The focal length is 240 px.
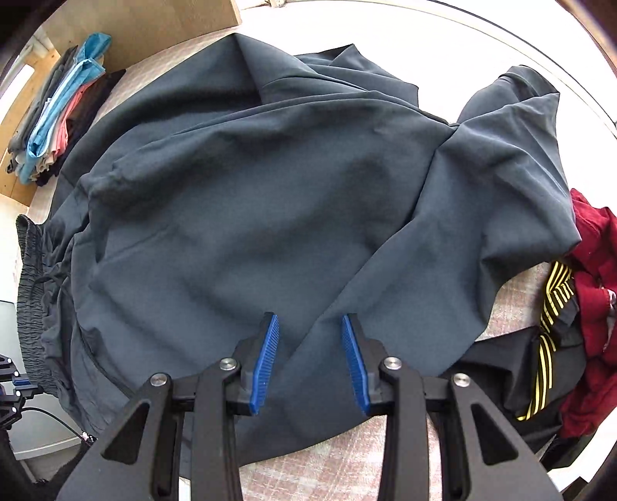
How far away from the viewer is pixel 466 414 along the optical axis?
44mm

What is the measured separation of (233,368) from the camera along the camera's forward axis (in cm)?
6.9

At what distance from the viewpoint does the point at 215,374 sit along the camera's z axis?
0.07 metres

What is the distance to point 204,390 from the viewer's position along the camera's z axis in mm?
57

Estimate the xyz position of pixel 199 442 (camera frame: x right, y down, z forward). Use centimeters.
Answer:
(-2.6, 4.3, 3.8)

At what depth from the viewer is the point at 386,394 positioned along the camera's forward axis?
6.1 centimetres

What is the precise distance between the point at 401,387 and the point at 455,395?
0.060ft

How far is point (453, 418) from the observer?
4.7cm

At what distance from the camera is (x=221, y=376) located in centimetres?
6.5

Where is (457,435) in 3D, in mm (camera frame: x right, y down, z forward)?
(39, 48, 40)

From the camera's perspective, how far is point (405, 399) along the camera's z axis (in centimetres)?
5.4

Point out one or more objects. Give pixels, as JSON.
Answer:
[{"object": "dark grey trousers", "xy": [269, 212]}, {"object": "brown board", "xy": [154, 23]}]
